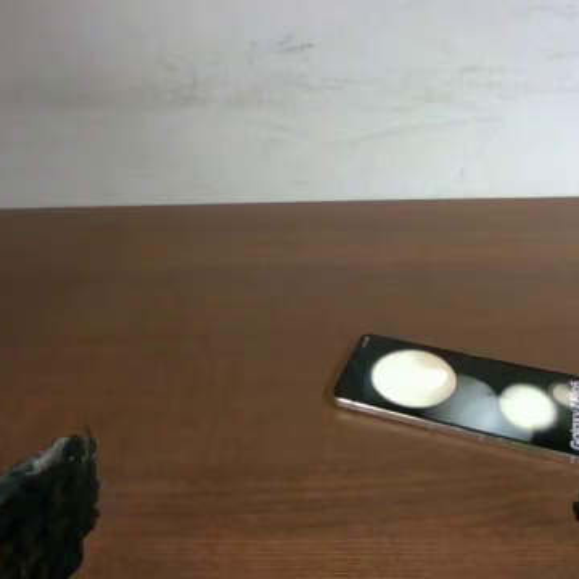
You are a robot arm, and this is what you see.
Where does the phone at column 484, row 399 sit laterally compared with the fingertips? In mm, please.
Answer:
right: 88 mm
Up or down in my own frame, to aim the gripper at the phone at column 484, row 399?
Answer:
down
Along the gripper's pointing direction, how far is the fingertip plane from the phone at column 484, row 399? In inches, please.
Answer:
about 7.8 in
